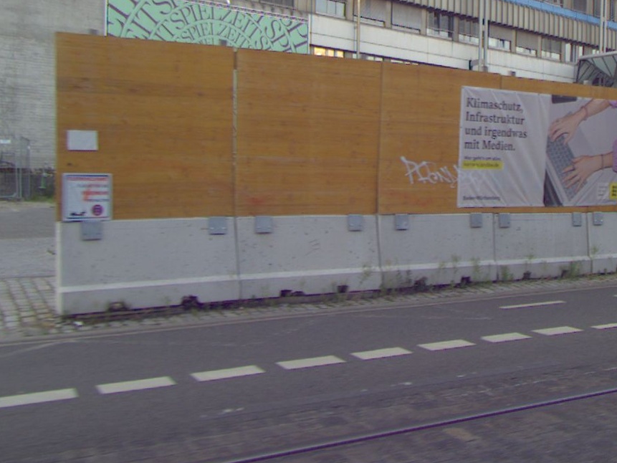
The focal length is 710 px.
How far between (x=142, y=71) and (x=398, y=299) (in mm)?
4129

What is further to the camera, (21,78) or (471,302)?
(21,78)

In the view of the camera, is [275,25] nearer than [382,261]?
No

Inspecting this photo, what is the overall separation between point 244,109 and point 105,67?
5.42ft

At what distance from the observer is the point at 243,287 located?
28.9 ft

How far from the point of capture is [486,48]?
4018cm

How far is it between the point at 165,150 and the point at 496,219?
5.04 m

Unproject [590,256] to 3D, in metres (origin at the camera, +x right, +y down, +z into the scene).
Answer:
(4.64, 0.41, 11.24)

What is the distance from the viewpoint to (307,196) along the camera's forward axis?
30.4ft

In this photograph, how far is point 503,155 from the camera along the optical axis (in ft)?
34.3

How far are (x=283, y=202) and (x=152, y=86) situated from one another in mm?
2099

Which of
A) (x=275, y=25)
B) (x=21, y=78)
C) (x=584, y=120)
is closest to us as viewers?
(x=584, y=120)

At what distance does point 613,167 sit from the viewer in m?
11.5

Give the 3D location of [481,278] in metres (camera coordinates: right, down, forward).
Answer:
(2.56, 0.67, 10.23)

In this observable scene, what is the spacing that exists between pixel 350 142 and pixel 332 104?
0.54 meters

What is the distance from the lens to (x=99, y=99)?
8170 mm

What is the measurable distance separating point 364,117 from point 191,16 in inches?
891

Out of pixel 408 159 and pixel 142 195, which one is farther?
pixel 408 159

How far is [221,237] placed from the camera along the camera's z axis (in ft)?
28.7

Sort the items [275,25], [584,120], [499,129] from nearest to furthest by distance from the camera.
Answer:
[499,129]
[584,120]
[275,25]

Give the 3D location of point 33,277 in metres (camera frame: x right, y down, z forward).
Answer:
(-3.60, 0.57, 9.91)

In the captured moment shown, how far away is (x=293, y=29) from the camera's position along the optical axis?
32844 mm

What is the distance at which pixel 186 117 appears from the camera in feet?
28.0
